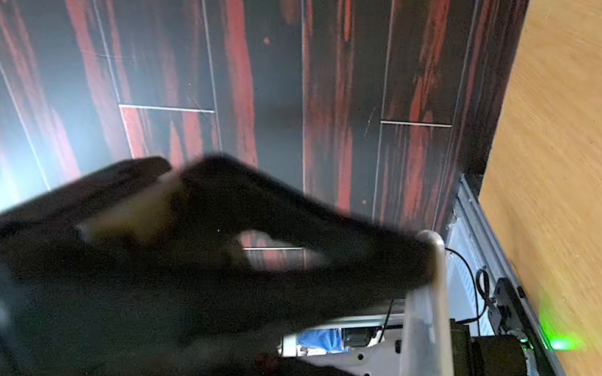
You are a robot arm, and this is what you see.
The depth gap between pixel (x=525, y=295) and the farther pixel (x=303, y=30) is 13.7cm.
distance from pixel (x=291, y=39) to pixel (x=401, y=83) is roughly 15.8cm
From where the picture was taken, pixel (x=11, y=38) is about 60.0cm away.
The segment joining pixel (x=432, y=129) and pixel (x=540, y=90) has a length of 22.4cm.
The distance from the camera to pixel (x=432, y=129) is 61.5cm.
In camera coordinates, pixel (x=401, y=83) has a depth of 58.2cm.
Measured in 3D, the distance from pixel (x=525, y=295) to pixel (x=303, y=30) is 41.9cm.
